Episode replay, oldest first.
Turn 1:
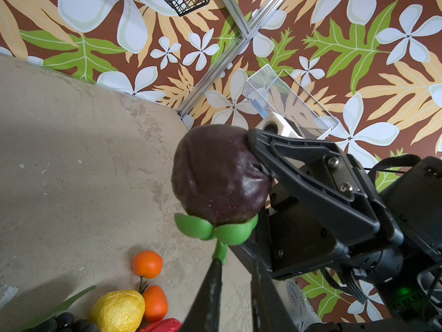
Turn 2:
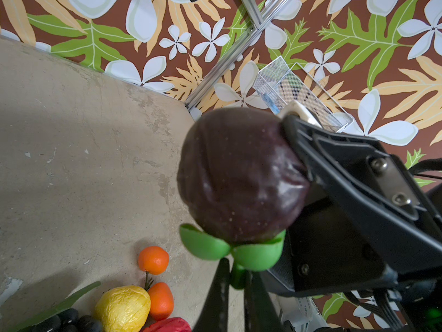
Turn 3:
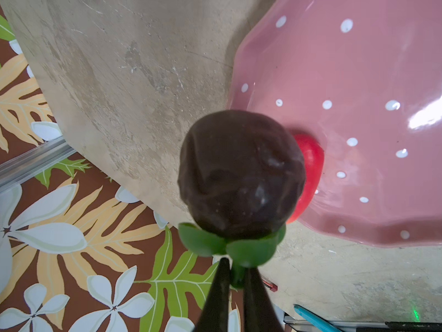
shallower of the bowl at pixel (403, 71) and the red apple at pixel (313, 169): the bowl
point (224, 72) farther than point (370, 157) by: 3.4 cm
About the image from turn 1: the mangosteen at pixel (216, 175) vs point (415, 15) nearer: the mangosteen at pixel (216, 175)
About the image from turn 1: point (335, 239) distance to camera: 10.8 cm
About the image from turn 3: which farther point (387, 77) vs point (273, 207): point (387, 77)
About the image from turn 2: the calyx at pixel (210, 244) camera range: 7.2 cm
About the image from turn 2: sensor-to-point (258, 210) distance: 6.4 cm
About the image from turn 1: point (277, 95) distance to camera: 64.6 cm
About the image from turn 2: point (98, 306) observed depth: 21.4 cm
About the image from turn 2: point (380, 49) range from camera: 48.2 cm
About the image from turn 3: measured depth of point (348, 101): 11.6 cm
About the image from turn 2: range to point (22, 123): 29.3 cm
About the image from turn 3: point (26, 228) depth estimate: 44.0 cm
